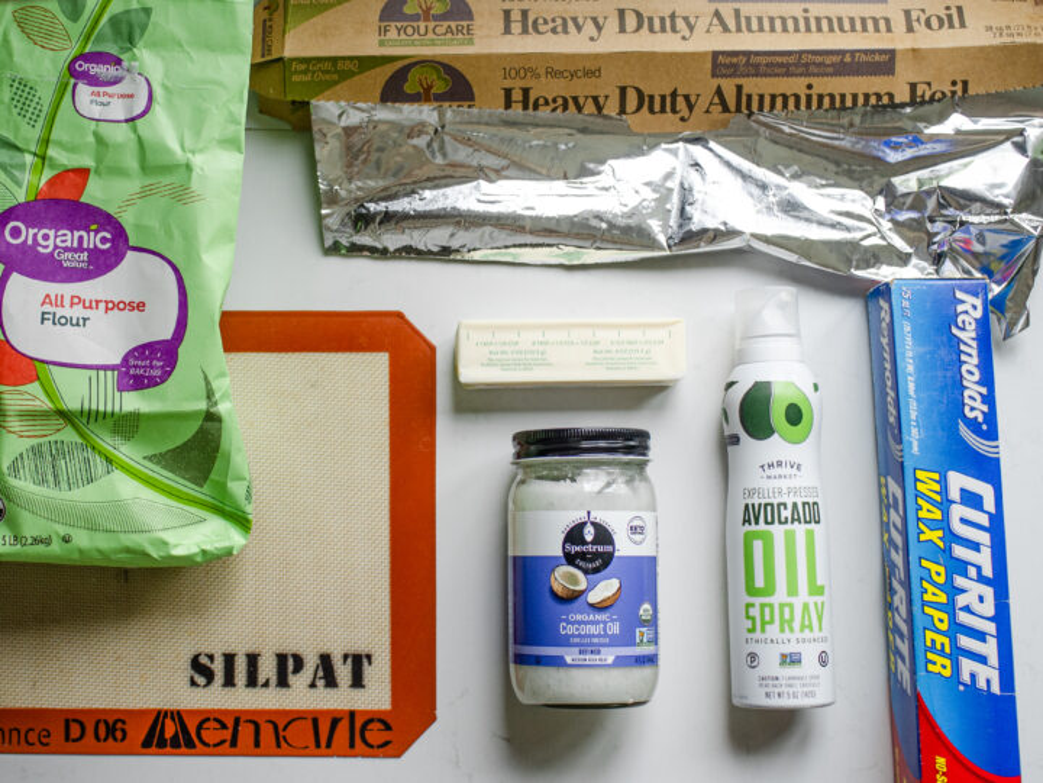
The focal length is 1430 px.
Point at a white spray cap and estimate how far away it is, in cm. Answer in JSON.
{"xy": [767, 325], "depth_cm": 75.4}
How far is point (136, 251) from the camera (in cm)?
71.5
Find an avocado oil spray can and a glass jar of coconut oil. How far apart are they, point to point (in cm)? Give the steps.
Avocado oil spray can: pixel (775, 514), depth ≈ 73.9 cm
Glass jar of coconut oil: pixel (583, 567), depth ≈ 71.0 cm
Offset in the image plane ≈ 10.4 cm
Depth offset = 73.9 − 71.0 = 2.9 cm
Total distance = √(offset in the image plane² + depth offset²) = √(10.4² + 2.9²) = 10.8 cm
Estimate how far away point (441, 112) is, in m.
0.779
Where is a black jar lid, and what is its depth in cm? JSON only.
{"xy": [581, 442], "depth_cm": 72.3}
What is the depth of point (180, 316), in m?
0.715
